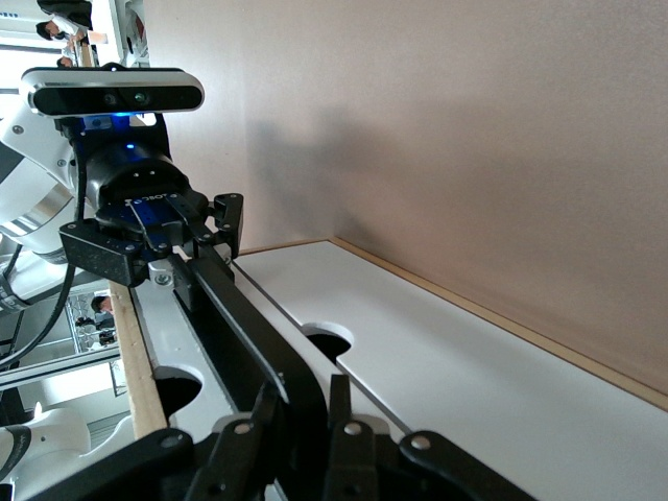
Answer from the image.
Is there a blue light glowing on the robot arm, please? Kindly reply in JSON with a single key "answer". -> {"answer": "yes"}
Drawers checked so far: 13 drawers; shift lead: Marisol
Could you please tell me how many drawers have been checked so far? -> So far, 13 drawers have been checked.
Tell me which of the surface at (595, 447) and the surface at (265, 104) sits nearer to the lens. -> the surface at (595, 447)
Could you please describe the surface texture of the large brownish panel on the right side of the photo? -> It looks mostly plain and smooth, with a fine, faintly speckled grain.
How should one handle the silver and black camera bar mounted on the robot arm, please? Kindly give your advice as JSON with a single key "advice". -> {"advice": "Hold it by its outer casing, avoid touching the lenses on the front, and keep it from knocking against nearby surfaces."}
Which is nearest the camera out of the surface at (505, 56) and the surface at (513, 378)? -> the surface at (513, 378)
